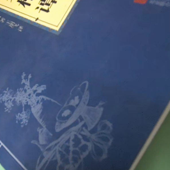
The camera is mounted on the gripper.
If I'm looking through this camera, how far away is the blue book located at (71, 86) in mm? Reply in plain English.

The blue book located at (71, 86) lies at roughly 111 mm from the camera.

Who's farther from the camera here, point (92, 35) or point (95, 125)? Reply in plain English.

Comparing point (92, 35) with point (95, 125), the object at greater depth is point (92, 35).

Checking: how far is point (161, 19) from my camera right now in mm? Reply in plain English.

Along the camera's viewing axis, point (161, 19) is 108 mm out.

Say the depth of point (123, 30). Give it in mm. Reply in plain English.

The depth of point (123, 30) is 113 mm.

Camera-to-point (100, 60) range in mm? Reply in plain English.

Point (100, 60) has a depth from the camera of 110 mm.

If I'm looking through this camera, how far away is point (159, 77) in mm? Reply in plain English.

The distance from the camera to point (159, 77) is 96 mm.

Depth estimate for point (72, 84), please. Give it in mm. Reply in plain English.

Relative to the camera, point (72, 84) sits at a depth of 111 mm.

